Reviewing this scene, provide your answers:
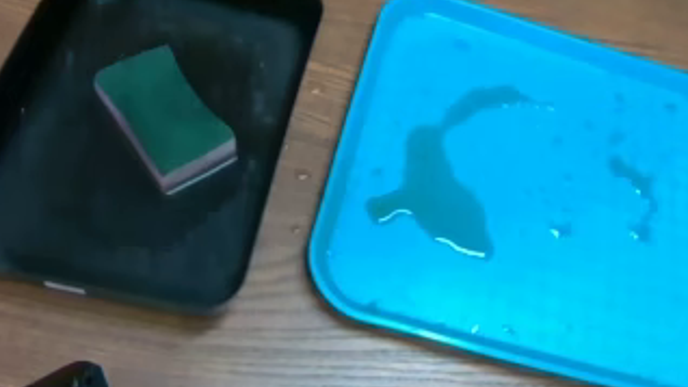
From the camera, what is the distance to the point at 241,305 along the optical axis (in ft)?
1.557

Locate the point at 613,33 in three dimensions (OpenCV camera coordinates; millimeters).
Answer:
(258, -153, 637)

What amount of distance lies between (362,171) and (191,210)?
12.3 cm

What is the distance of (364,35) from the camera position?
23.26 inches

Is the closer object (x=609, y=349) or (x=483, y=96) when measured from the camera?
(x=609, y=349)

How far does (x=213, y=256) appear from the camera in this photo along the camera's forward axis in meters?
0.484

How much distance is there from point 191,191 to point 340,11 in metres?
0.207

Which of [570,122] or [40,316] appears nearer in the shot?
[40,316]

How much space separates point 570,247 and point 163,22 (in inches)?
14.10

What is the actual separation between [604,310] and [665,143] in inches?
6.89

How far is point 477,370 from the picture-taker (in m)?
0.474

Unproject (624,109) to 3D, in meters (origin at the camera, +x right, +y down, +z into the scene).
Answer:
(0.248, -0.074, 0.591)

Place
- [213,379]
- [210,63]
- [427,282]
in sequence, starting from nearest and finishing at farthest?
[213,379] → [427,282] → [210,63]

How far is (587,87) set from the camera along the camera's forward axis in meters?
0.596

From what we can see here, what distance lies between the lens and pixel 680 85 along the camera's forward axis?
606 mm

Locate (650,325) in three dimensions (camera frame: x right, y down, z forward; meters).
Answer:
(0.228, 0.099, 0.502)

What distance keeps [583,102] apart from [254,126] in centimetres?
28.0

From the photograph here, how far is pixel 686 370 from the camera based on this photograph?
1.603 ft

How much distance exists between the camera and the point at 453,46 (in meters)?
0.595

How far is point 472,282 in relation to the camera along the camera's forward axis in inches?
19.64

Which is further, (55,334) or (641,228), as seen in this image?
(641,228)

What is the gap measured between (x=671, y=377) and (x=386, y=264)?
0.223m

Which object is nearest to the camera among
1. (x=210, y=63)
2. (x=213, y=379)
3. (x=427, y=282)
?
(x=213, y=379)
